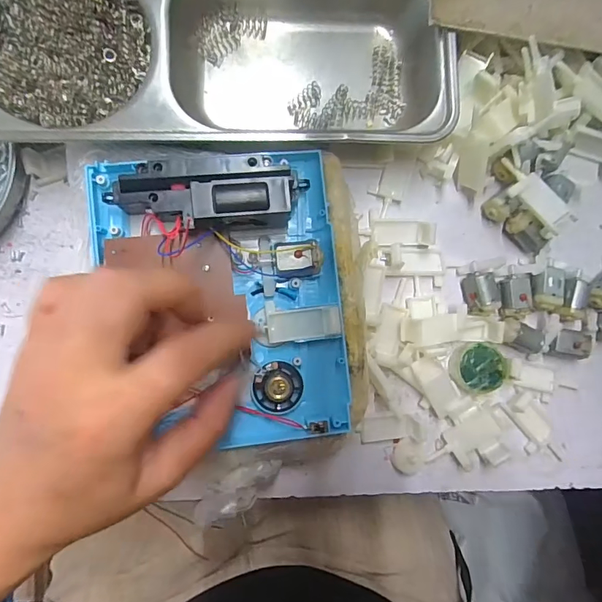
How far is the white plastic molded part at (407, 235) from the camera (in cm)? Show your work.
Endpoints: (371, 233), (435, 233)
Actual span: about 4.2 cm
Span in pixels = 435 - 371 = 64 px
Focal length: about 430 px
Depth = focal length * actual span / span in pixels = 430 * 4.2 / 64 = 28.2 cm
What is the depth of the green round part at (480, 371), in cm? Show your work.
Endpoints: (457, 370), (508, 370)
Actual span: about 3.4 cm
Span in pixels = 508 - 457 = 51 px
Depth = focal length * actual span / span in pixels = 430 * 3.4 / 51 = 28.7 cm
